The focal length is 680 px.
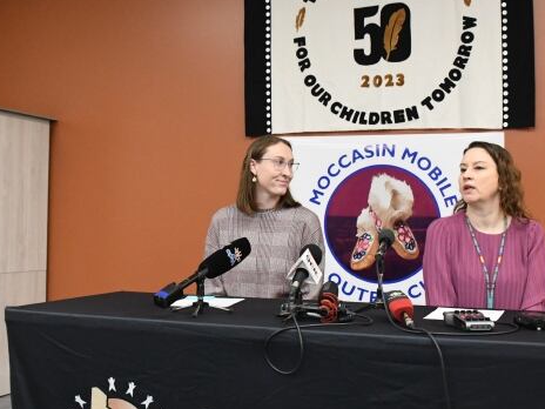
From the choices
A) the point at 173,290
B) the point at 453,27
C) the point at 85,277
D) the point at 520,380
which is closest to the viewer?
the point at 520,380

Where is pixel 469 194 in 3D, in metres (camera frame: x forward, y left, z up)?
(2.31, -0.65, 0.03)

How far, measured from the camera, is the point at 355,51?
12.2 feet

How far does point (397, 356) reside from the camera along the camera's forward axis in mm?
1579

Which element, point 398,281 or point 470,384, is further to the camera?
point 398,281

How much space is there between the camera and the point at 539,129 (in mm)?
3469

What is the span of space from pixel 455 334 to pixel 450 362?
7 centimetres

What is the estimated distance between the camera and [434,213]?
361 cm

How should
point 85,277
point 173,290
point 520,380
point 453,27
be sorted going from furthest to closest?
point 85,277 > point 453,27 > point 173,290 > point 520,380

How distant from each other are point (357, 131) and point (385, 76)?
0.32m

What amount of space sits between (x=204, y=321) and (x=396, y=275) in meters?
2.05

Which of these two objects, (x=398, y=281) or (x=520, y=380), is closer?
(x=520, y=380)

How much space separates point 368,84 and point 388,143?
339 millimetres

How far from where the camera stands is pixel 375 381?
1.59 meters

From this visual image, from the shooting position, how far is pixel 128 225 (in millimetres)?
4127

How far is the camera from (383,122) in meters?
3.66

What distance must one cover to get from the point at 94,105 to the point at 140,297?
7.50 feet

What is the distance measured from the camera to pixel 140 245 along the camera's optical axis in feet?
13.4

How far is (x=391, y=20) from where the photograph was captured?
12.0 feet

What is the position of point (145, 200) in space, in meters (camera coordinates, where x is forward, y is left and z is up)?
(4.10, 0.78, 0.03)

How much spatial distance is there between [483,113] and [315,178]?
3.01ft

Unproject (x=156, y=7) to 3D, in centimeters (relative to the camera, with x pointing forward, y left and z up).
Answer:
(415, 71, 121)

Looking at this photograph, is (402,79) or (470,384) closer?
(470,384)
